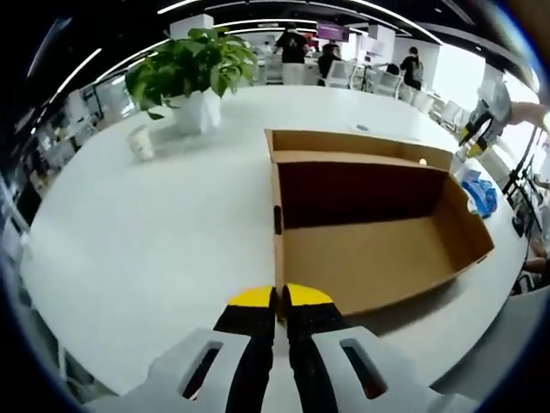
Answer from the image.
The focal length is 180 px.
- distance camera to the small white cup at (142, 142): 34 cm.
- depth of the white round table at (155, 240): 23 cm.
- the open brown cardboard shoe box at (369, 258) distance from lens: 20 cm.
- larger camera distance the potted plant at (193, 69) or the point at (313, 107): The point at (313, 107).
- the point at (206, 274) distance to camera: 20 cm.
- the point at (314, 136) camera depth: 32 cm.
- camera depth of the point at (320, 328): 6 cm.
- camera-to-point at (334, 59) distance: 192 cm.
